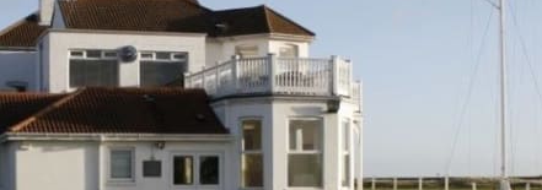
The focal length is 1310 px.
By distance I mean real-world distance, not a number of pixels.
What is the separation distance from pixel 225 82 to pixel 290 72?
2.16m

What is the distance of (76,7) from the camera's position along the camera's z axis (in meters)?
43.0

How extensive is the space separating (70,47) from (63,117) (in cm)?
800

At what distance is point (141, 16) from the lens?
4324cm

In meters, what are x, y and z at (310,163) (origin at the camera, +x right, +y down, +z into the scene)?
(1.03, 1.80, 34.42)

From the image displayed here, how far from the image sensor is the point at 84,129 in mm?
33183

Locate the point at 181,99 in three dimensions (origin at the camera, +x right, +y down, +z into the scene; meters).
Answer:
(-2.48, 0.14, 36.10)

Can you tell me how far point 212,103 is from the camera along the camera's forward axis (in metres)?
35.9

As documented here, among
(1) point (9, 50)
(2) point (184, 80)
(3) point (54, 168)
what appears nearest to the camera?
(3) point (54, 168)

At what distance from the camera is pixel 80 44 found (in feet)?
136

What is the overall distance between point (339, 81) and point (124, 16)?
1069 cm

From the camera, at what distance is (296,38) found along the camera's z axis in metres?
43.7

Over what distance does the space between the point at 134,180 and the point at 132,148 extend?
32.6 inches

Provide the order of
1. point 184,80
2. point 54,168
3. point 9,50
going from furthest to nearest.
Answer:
point 9,50
point 184,80
point 54,168

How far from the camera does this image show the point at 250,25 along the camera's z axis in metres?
44.1

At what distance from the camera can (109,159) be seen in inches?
1323

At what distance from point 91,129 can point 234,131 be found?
3789 millimetres

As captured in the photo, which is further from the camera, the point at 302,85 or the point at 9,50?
the point at 9,50

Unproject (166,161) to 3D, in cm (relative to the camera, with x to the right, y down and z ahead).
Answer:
(-272, 173, 3394)

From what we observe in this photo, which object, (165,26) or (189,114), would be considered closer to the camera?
(189,114)

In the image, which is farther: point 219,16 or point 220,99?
point 219,16

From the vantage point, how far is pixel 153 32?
138ft

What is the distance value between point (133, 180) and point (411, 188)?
1999 centimetres
